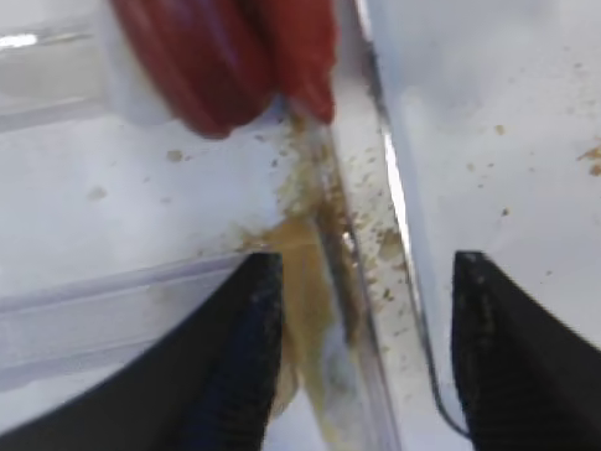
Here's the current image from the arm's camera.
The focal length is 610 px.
claw alignment to the tomato slices at (214, 5) = Left 4.3 centimetres, up 4.7 centimetres.
viewer distance to the tomato slices at (214, 5) = 17.4 centimetres.
